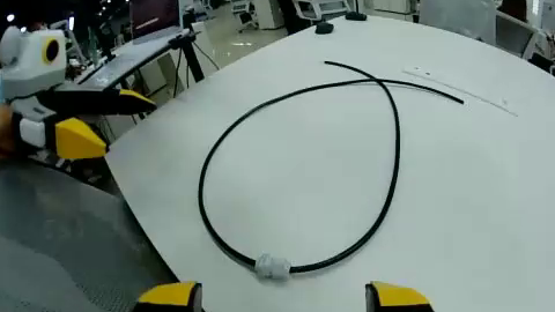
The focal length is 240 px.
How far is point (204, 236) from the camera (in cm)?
26.9
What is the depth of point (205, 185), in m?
0.326
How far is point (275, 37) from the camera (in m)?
3.119
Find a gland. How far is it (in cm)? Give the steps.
Location: (272, 267)
Opposite edges: (254, 267), (289, 267)
Size in the image = 289 − 254 = 35 px
Actual size ≈ 3.3 cm
Depth = focal length × actual size ÷ size in the image = 240 × 3.3 ÷ 35 = 22.6 cm
